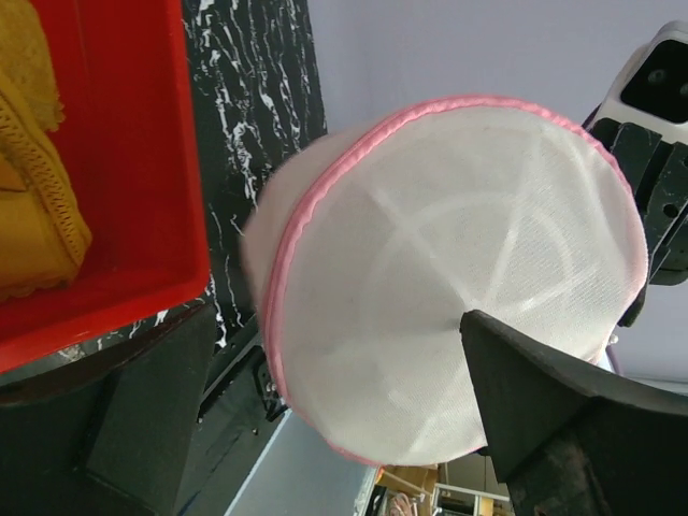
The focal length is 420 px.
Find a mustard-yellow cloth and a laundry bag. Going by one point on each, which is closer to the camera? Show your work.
Mustard-yellow cloth: at (44, 231), depth: about 22.9 cm
Laundry bag: at (431, 214), depth: about 14.8 cm
Depths: 14.8 < 22.9
Closer: laundry bag
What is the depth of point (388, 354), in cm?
15.5
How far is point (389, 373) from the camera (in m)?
0.157
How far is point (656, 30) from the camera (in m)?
0.560
